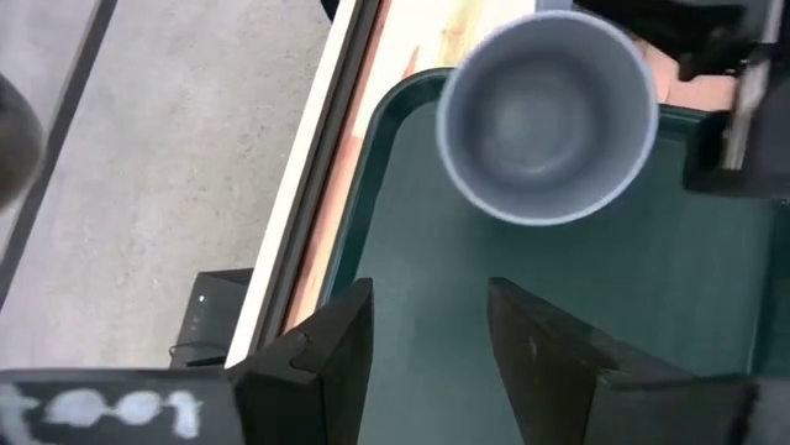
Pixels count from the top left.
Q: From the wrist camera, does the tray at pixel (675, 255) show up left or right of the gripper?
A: right
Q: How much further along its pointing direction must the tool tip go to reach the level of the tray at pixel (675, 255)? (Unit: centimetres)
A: 19.5 centimeters along the approach axis.
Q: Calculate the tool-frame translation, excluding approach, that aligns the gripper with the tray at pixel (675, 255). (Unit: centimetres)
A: Shift 21.2 centimeters right and 7.5 centimeters down.
